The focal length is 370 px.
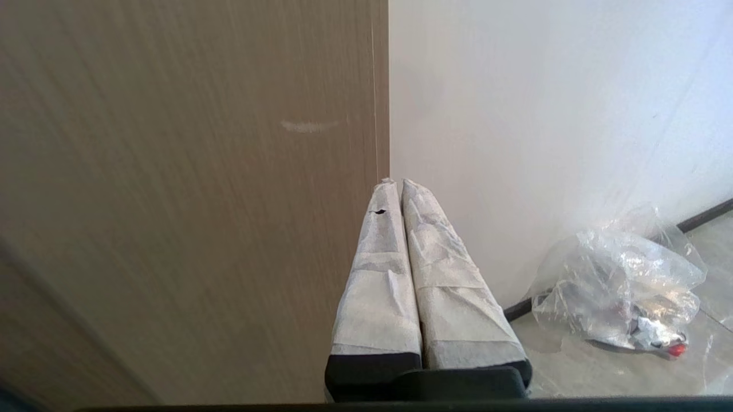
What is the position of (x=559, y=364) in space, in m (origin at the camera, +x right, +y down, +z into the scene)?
(0.413, 0.330, 0.800)

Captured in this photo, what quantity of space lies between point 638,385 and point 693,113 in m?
0.549

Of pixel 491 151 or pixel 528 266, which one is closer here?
pixel 491 151

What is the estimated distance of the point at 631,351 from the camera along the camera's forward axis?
816mm

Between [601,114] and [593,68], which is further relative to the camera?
[601,114]

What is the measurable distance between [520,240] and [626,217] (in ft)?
1.139

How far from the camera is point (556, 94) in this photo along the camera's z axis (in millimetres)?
512

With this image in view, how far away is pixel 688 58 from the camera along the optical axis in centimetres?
59.7

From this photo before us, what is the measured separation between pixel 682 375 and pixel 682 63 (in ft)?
2.031

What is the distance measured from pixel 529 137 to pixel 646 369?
612mm

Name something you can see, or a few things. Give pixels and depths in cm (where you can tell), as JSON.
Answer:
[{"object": "white wall", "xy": [544, 114], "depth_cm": 52.7}, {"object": "brown wood-grain door panel", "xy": [189, 171]}]

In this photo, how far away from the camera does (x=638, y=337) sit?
2.582ft

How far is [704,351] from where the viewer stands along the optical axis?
2.646 ft

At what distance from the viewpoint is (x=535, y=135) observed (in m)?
0.543

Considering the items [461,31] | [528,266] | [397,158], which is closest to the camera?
[461,31]

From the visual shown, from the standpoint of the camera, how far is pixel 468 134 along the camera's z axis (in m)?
0.486

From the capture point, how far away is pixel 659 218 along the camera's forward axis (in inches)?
37.34

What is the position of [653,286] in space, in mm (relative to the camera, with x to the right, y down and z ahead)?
(575, 153, 748)
